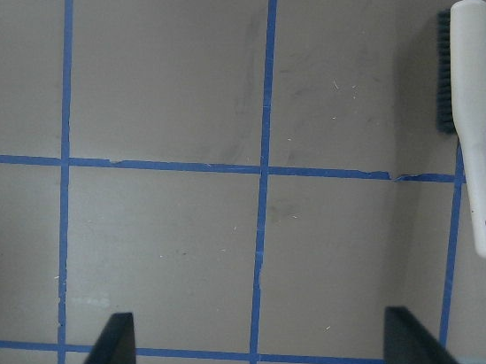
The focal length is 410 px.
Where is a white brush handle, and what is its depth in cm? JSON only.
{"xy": [468, 14], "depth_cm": 43.8}
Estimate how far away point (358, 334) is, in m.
0.516
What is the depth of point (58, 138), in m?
0.501
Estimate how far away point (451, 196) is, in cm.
50.1
